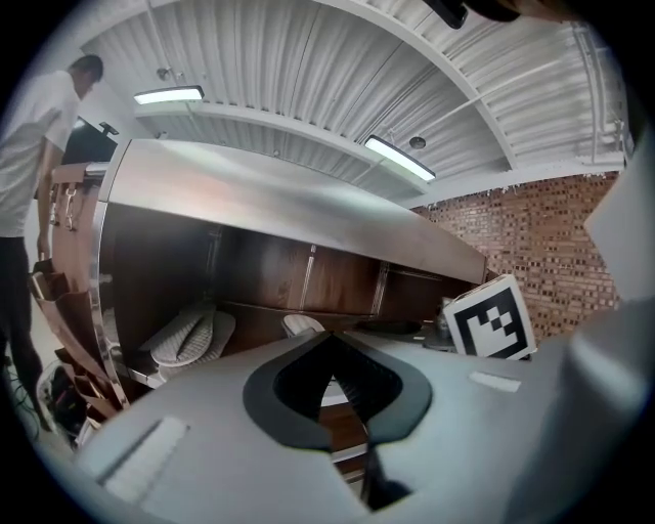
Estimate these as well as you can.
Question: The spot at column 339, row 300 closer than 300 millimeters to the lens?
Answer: No.

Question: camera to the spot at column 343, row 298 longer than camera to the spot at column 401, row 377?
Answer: Yes.

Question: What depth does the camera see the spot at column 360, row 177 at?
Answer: 3074 millimeters.

